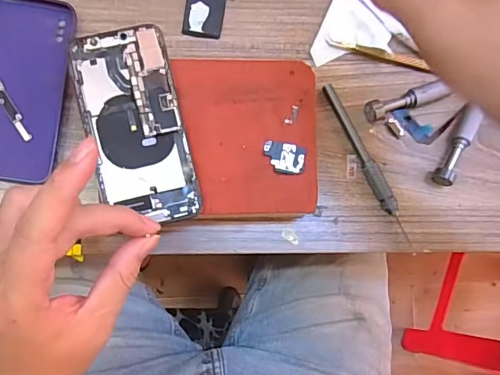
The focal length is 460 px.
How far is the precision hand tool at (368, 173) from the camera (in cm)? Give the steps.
Edge pixels: (328, 84), (407, 243)
Physical size across the line of sight ≈ 14.7 cm
Size in pixels = √((407 − 328)² + (243 − 84)²) = 178 px
Depth = focal length × physical size ÷ size in pixels = 460 × 14.7 ÷ 178 = 38.0 cm
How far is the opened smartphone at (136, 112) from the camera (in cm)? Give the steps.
Edge pixels: (112, 30), (158, 223)
Physical size across the line of sight ≈ 14.2 cm
Size in pixels = √((158 − 112)² + (223 − 30)²) = 198 px
Depth = focal length × physical size ÷ size in pixels = 460 × 14.2 ÷ 198 = 33.0 cm
